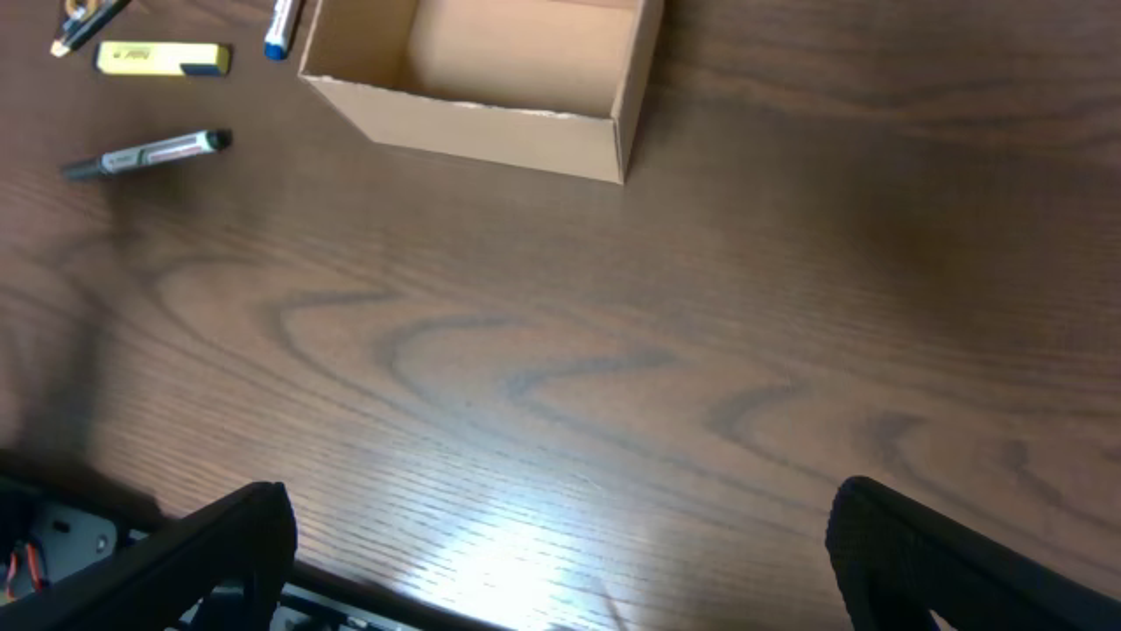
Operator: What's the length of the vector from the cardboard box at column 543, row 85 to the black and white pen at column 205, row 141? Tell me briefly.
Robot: The distance is about 0.26 metres.
